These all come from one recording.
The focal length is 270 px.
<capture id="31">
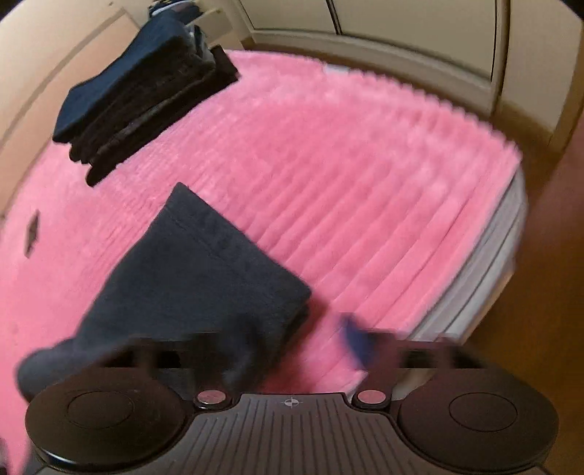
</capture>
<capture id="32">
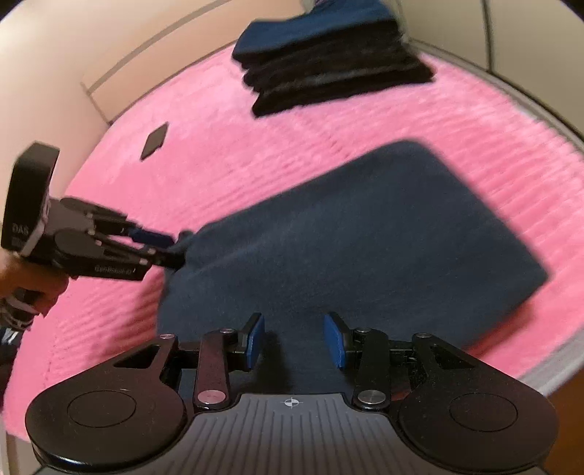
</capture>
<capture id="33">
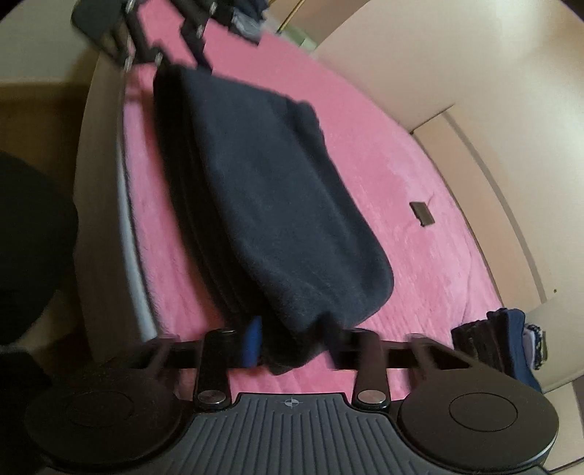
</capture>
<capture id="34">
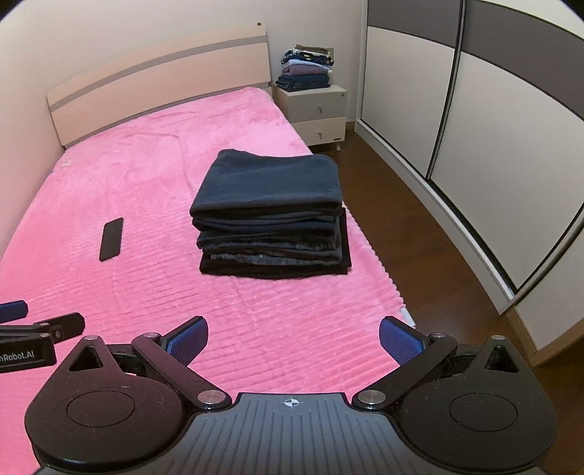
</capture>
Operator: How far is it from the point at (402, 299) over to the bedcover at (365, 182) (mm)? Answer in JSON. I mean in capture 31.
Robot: {"value_mm": 104}
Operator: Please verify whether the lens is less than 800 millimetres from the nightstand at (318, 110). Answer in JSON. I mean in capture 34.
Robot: {"value": false}
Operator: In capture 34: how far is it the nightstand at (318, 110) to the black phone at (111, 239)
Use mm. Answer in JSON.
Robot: {"value_mm": 1478}
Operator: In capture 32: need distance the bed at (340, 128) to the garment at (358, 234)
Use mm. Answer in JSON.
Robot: {"value_mm": 225}
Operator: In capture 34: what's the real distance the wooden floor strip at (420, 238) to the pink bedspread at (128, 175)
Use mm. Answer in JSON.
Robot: {"value_mm": 1472}
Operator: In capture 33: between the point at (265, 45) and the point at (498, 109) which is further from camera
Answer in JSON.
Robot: {"value": "point at (498, 109)"}
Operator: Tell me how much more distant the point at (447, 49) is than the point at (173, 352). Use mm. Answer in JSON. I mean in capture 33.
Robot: {"value_mm": 900}
